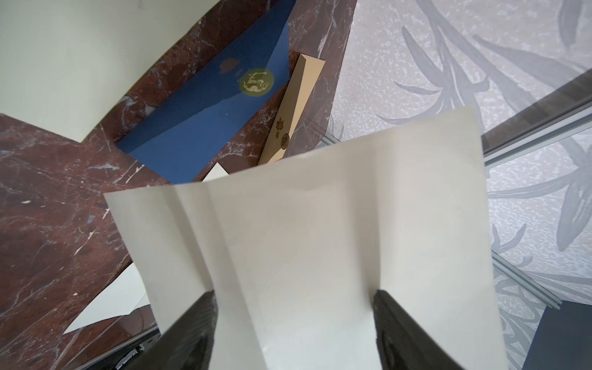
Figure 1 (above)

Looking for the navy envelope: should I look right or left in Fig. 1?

Left.

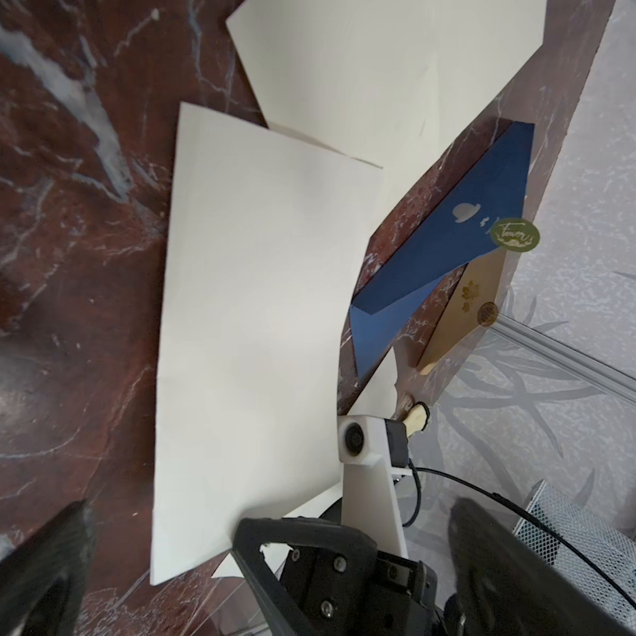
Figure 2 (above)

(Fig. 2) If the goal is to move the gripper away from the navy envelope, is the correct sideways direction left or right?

Left.

